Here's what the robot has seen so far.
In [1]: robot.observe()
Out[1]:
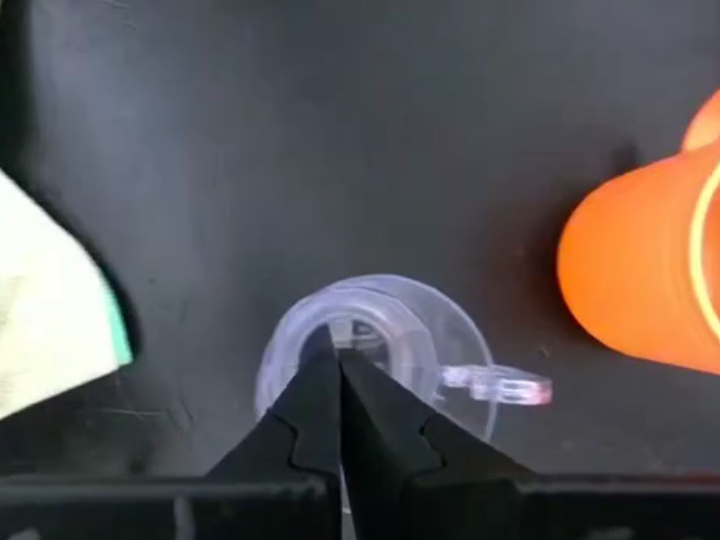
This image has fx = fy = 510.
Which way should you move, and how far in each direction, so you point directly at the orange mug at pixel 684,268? 110 mm right, 8 mm up
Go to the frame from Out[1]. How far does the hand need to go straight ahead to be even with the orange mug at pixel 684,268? approximately 49 mm
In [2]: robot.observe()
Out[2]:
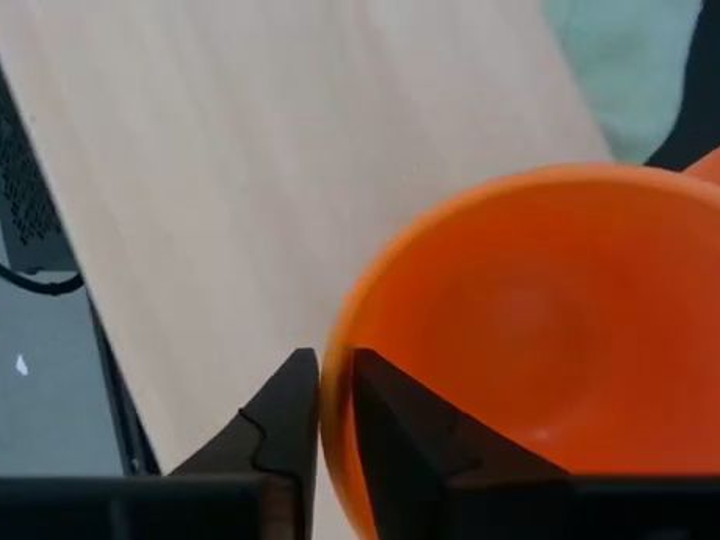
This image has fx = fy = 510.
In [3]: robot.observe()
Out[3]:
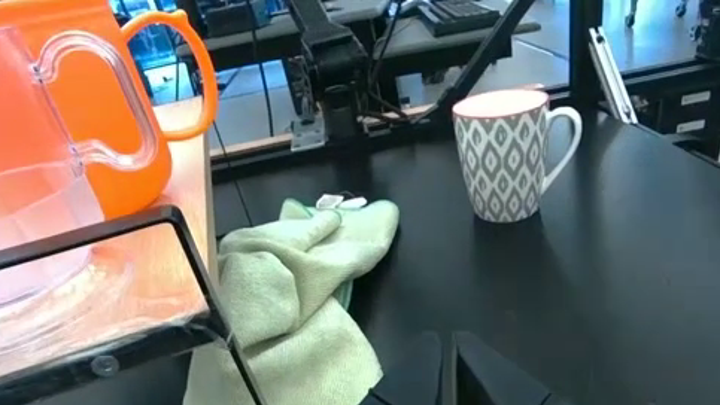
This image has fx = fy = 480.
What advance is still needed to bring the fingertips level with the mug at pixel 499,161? approximately 333 mm
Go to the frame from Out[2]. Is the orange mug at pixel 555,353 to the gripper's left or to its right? right
